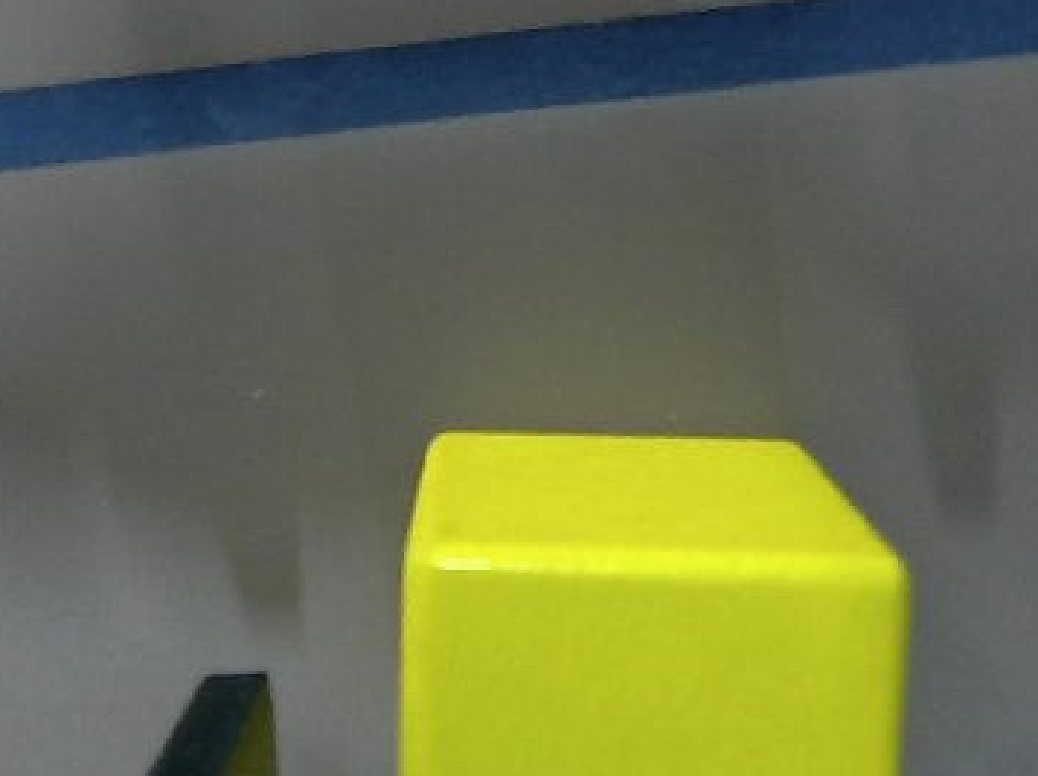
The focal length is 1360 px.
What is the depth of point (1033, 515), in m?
0.19
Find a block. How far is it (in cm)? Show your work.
Position in the image: (658, 623)
Edge pixels: (401, 700), (899, 709)
Apparent span = √((899 - 401)² + (709 - 700)²) = 498 px
Actual span ≈ 5.0 cm
Depth = focal length × actual span / apparent span = 1360 × 5.0 / 498 = 13.7 cm
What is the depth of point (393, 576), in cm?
18.9
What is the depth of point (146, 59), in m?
0.17
